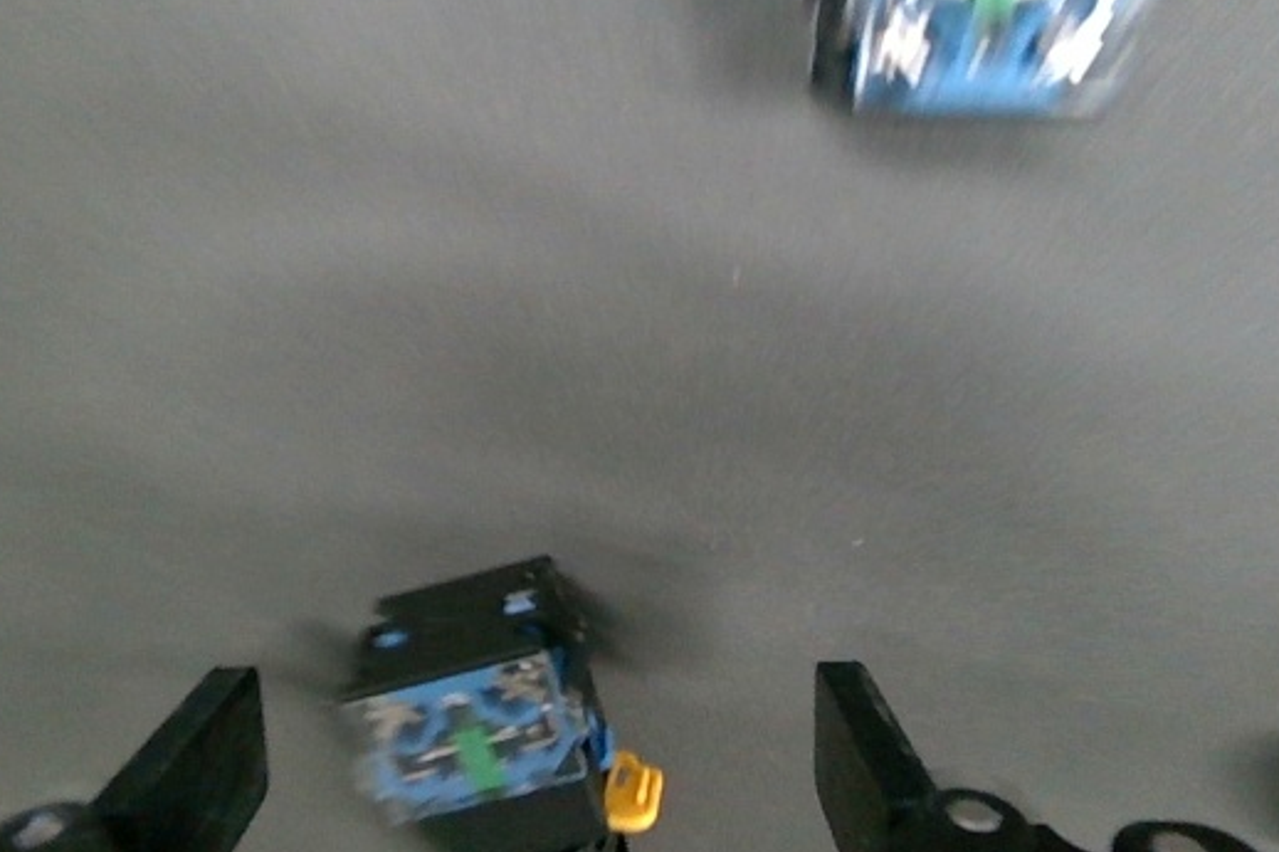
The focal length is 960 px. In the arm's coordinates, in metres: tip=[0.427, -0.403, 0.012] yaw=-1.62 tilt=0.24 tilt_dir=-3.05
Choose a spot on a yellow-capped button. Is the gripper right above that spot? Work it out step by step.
Yellow-capped button: at (635, 786)
Where the gripper would land: (542, 728)
Error right in the picture ≈ 0.016 m
Error up in the picture ≈ -0.018 m
Picture right, in the arm's axes = (cos(yaw), sin(yaw)) = (cos(-1.62), sin(-1.62)) = (-0.049, -0.999)
Picture up, in the arm's axes = (-sin(yaw), cos(yaw)) = (0.999, -0.049)
Move = error right × picture right + error up × picture up = 0.016 × (-0.049, -0.999) + (-0.018) × (0.999, -0.049) = (-0.019, -0.015) m
New position = tip + move = (0.427, -0.403) + (-0.019, -0.015) = (0.408, -0.418) m
Distance to move = √((-0.019)² + (-0.015)²) = 0.024 m
Lined up (within 0.02 m)? 0.024 ≥ 0.02, so no
